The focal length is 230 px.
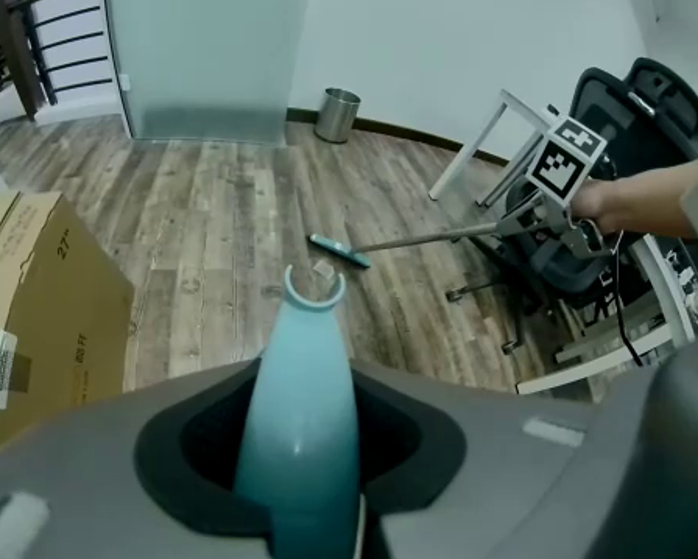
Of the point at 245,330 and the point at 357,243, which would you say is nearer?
the point at 245,330

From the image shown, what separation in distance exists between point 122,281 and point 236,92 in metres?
1.048

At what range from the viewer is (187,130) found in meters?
0.927

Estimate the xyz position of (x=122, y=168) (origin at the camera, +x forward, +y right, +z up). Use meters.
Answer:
(0.723, -1.091, 0.522)

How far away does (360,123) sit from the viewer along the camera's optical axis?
1.555 metres

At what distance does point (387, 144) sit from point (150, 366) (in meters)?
1.926

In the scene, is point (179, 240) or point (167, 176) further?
point (167, 176)

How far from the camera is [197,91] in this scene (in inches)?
30.37

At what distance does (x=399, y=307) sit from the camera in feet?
3.139

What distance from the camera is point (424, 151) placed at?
70.33 inches

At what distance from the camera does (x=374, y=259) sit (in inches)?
40.38

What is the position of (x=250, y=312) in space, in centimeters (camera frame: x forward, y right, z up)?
(72.2, -31.8, -11.5)

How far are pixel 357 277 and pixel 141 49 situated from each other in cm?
146.6

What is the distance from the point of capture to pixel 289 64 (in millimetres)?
836

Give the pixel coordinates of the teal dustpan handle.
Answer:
(298, 368)

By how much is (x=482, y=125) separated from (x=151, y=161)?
1705 mm

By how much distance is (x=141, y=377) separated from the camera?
498 millimetres

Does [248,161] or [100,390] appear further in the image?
[248,161]
